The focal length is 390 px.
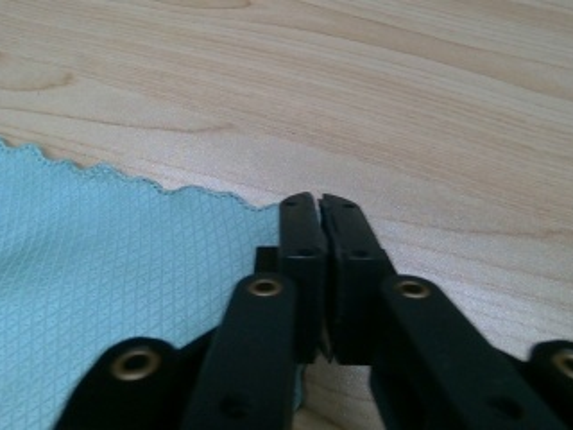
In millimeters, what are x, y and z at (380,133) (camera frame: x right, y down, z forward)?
(32, -28, 133)

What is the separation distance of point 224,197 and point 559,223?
0.102 metres

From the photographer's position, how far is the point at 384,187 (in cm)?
12.3

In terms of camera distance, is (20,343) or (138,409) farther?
(20,343)

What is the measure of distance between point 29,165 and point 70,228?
3.0 centimetres

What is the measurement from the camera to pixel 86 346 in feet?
0.283

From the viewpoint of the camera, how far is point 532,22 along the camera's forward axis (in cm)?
15.7

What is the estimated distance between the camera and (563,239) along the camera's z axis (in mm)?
116

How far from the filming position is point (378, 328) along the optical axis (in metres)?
0.073

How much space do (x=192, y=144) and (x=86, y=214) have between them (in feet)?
0.130

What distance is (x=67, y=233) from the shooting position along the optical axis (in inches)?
4.52

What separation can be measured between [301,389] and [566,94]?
138mm

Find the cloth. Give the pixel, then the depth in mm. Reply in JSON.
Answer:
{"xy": [40, 287], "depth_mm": 107}

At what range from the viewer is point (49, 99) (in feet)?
0.457

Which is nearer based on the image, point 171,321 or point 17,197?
point 171,321

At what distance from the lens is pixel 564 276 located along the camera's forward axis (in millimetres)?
111

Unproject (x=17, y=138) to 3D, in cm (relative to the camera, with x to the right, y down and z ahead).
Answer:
(-9.2, -2.6, 13.2)

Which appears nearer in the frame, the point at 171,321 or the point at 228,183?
the point at 171,321
